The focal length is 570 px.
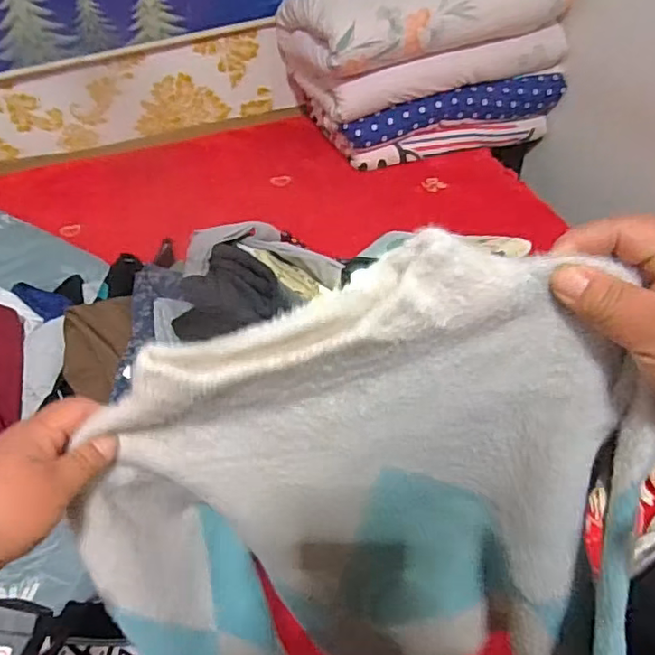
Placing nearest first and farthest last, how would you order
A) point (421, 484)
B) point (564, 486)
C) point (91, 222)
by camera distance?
point (564, 486) → point (421, 484) → point (91, 222)

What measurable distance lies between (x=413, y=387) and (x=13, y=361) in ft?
2.856

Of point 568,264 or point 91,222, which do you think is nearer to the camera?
point 568,264

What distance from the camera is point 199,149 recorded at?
1.724 meters

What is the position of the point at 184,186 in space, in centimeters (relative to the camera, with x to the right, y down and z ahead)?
(-42.4, -40.6, 168.0)

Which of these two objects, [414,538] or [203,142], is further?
[203,142]

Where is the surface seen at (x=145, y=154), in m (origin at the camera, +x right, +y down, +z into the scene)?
(-0.555, -0.517, 1.735)

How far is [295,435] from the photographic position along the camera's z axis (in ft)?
1.163

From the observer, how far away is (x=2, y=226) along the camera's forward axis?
140.6 cm

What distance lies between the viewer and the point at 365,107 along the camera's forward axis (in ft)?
5.181

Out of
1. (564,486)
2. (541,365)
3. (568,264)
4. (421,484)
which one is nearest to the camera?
(568,264)

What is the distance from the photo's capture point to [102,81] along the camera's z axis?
173.8cm

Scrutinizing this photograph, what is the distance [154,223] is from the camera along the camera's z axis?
1623 millimetres

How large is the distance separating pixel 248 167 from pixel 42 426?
1.486m

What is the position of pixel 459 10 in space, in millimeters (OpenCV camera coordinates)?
(321, -784, 1500)

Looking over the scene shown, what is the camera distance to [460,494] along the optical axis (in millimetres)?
432

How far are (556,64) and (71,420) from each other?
1.779 metres

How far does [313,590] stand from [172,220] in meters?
1.346

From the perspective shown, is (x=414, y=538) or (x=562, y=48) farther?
(x=562, y=48)

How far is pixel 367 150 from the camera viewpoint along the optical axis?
165.2 centimetres

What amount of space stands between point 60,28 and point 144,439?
5.496 ft

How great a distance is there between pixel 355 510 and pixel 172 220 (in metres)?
1.375

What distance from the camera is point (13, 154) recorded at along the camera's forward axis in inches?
69.66
